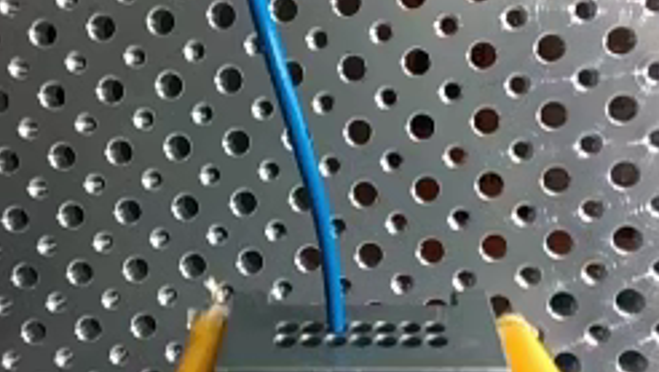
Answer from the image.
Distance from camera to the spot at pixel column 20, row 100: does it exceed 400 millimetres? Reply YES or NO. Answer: NO.
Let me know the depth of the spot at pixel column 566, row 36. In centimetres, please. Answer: 24.3 centimetres.
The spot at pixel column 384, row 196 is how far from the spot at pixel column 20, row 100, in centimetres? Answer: 12.5 centimetres.
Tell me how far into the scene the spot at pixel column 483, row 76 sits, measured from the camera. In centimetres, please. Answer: 24.8 centimetres.
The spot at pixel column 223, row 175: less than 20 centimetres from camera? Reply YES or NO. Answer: NO.
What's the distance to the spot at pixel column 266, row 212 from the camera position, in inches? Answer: 10.4 inches.
